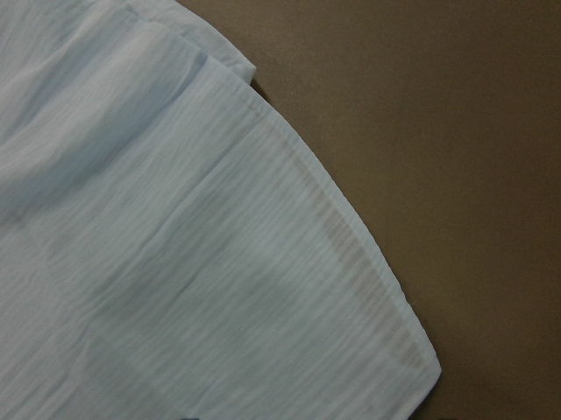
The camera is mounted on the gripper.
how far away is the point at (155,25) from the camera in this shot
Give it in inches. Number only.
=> 10.2
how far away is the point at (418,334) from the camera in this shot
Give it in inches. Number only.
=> 7.3
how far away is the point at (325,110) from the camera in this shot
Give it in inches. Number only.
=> 8.9
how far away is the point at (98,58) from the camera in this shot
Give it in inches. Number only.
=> 10.4
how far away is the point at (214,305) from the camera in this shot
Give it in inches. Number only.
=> 8.3
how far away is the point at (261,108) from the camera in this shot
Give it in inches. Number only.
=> 9.1
